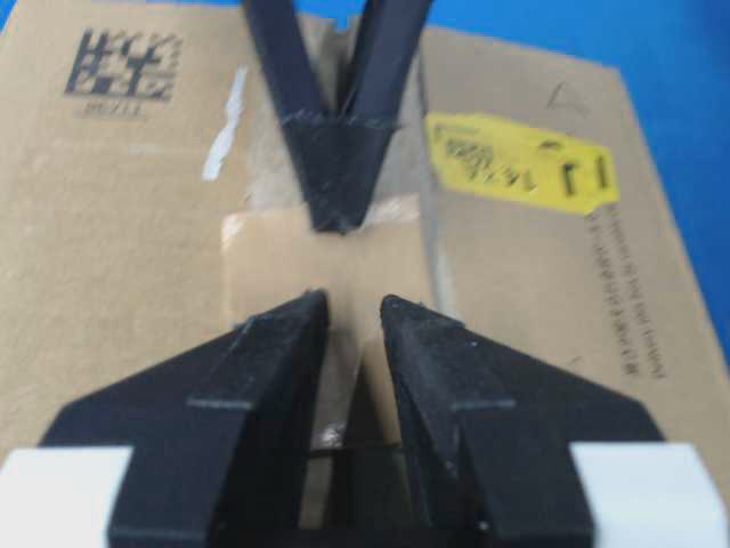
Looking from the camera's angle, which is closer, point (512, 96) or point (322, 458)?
point (322, 458)

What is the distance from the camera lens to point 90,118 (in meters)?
0.208

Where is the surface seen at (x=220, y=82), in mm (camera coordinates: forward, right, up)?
(222, -42, 60)

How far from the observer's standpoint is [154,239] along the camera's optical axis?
0.185m

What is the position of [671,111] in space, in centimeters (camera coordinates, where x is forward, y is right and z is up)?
(43.7, 18.4, 10.1)

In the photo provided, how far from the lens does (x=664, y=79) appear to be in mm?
455

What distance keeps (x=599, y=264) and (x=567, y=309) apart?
0.070ft

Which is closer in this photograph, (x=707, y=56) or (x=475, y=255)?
(x=475, y=255)

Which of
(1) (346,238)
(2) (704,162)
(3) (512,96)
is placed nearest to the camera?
(1) (346,238)

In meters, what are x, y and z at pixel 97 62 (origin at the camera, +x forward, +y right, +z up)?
(0.222, -0.078, 0.066)

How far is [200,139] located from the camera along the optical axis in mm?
207

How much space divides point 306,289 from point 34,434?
0.066 metres

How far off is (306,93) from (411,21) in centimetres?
2.8

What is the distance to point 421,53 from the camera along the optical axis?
9.67 inches

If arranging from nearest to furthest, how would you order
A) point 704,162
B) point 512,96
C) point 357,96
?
point 357,96 → point 512,96 → point 704,162

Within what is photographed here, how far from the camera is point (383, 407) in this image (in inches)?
6.81

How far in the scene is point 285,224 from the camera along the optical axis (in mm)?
188

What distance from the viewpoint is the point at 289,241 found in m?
0.185

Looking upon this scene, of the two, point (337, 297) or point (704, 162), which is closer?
point (337, 297)

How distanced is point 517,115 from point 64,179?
137 millimetres

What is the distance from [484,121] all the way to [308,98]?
0.276ft

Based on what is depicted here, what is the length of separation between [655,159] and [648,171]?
19.1 cm

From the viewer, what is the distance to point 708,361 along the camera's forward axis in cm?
19.1
